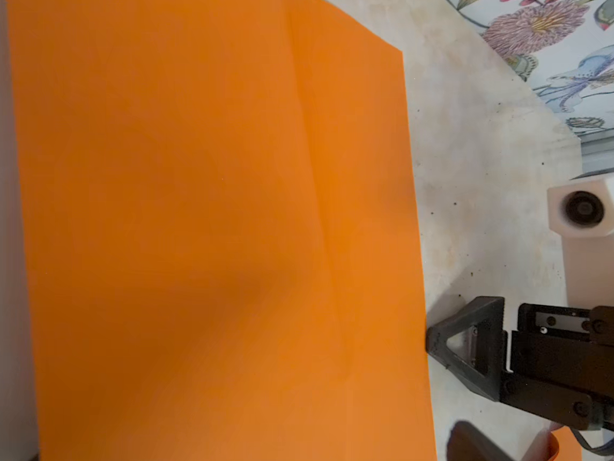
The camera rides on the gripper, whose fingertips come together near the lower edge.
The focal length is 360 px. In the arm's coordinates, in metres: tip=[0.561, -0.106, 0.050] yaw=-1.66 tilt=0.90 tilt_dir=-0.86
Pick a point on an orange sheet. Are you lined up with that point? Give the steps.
Orange sheet: pixel (222, 244)
Where the gripper would land, going straight down: (217, 417)
Gap right in the image ≈ -0.001 m
Gap up in the image ≈ 0.052 m
Image right, in the arm's axes = (cos(yaw), sin(yaw)) = (cos(-1.66), sin(-1.66)) = (-0.089, -0.996)
Image up, in the arm's axes = (-sin(yaw), cos(yaw)) = (0.996, -0.089)
Move = gap right × image right + gap up × image up = -0.001 × (-0.089, -0.996) + 0.052 × (0.996, -0.089) = (0.052, -0.004) m
Goal = tip + move = (0.561, -0.106) + (0.052, -0.004) = (0.613, -0.110) m
Distance to move = √(0.052² + (-0.004)²) = 0.052 m
Lined up (within 0.02 m)? 0.052 ≥ 0.02, so no
